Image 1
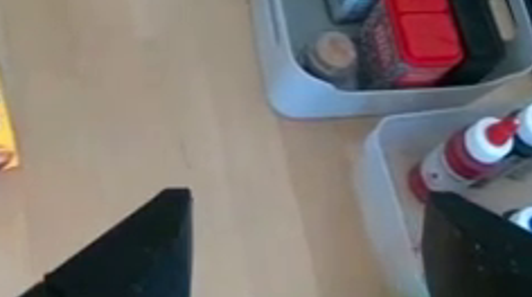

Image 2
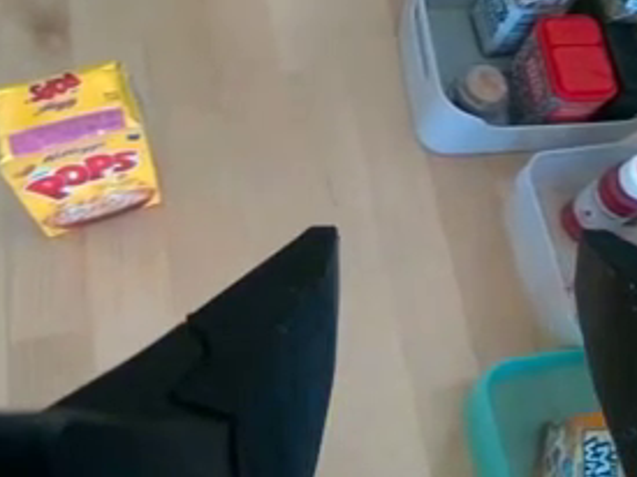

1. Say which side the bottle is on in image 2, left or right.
right
